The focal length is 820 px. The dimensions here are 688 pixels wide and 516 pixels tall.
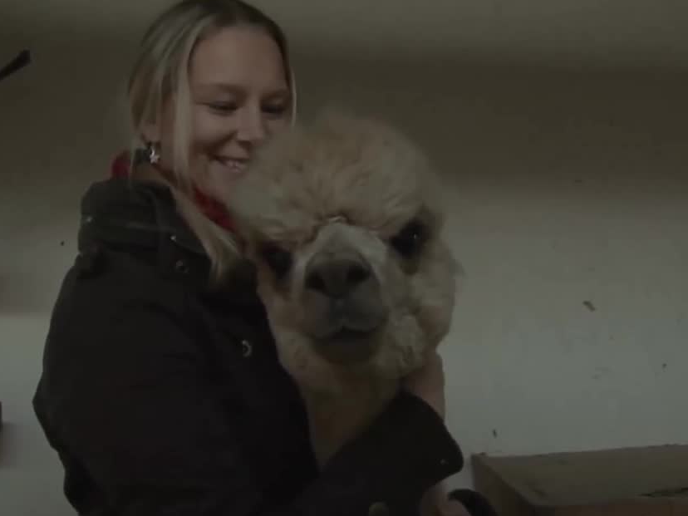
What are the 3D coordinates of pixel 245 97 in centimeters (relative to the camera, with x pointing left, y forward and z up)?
(12, 95, 19)

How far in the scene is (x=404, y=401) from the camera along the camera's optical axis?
795 millimetres

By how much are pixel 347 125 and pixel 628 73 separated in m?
1.11

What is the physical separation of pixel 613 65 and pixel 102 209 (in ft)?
4.06

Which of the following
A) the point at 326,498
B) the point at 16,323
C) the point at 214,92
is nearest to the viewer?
the point at 326,498

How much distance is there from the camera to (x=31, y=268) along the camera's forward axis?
1494 mm

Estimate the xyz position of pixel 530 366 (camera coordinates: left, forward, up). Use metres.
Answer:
(-0.37, 1.63, -0.21)

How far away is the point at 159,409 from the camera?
2.38 feet

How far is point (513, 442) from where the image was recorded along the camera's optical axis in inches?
63.7

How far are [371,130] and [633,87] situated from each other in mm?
1087

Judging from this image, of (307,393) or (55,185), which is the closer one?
(307,393)

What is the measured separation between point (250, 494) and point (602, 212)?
1150 millimetres

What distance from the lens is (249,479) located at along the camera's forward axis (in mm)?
752

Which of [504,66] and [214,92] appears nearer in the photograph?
[214,92]

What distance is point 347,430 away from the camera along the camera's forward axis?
811 millimetres

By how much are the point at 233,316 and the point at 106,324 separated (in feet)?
0.45

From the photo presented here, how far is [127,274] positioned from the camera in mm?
785

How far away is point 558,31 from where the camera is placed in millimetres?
1681

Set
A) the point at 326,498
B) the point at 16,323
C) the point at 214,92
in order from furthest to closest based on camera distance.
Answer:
the point at 16,323 → the point at 214,92 → the point at 326,498

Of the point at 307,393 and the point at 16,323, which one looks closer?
the point at 307,393

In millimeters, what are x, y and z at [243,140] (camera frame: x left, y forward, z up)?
(116, 932, 135)

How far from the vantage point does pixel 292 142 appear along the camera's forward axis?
778 mm

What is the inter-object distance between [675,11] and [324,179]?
1296 millimetres
